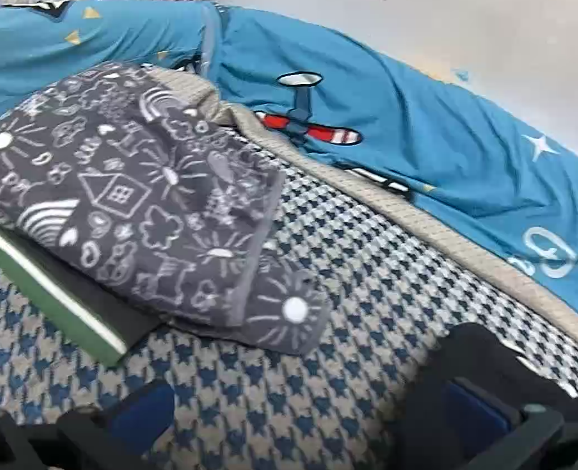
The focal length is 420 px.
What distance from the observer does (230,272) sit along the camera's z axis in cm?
25.5

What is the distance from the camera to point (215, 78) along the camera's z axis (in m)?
0.610

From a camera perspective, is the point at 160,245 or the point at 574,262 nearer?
the point at 160,245

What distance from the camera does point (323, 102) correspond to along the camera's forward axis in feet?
1.803

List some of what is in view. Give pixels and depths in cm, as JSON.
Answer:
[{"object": "houndstooth bed", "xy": [355, 282], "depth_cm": 37.2}, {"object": "folded grey doodle-print cloth", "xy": [133, 193], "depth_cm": 26.4}]

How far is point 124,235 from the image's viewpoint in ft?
0.787

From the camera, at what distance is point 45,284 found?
0.237 metres

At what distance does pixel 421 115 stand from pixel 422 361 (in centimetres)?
31.2

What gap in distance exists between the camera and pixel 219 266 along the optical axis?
0.828ft

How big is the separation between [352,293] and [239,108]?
1.151 feet

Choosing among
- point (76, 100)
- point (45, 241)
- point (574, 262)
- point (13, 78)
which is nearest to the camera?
point (45, 241)

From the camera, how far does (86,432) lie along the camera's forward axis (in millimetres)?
75

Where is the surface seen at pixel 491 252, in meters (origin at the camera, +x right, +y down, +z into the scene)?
(0.239, 0.015, 0.448)

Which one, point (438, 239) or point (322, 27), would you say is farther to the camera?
point (322, 27)

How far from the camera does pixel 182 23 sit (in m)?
0.538

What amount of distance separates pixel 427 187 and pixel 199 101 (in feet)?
1.114

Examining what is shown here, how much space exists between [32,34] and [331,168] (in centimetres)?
40.5

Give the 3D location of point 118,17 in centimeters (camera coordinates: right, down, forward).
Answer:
(-22.2, -28.8, 45.3)
